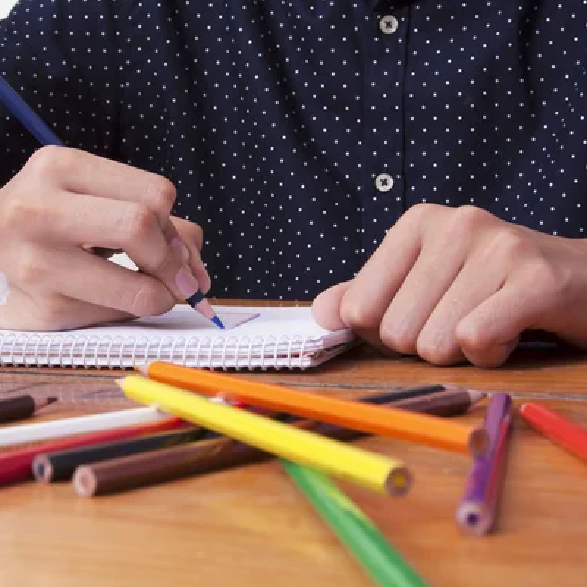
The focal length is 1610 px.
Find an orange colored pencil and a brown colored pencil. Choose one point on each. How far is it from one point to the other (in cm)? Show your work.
Orange colored pencil: at (326, 408), depth ~ 56.5 cm
Brown colored pencil: at (232, 451), depth ~ 57.4 cm
Gap in the image plane ~ 3.6 cm
Depth gap = 57.4 - 56.5 = 0.9 cm
Distance = sqrt(gap in the image plane**2 + depth gap**2) = sqrt(3.6**2 + 0.9**2) = 3.7 cm
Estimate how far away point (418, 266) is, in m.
0.857
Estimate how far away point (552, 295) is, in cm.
83.6
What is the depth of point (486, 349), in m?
0.815
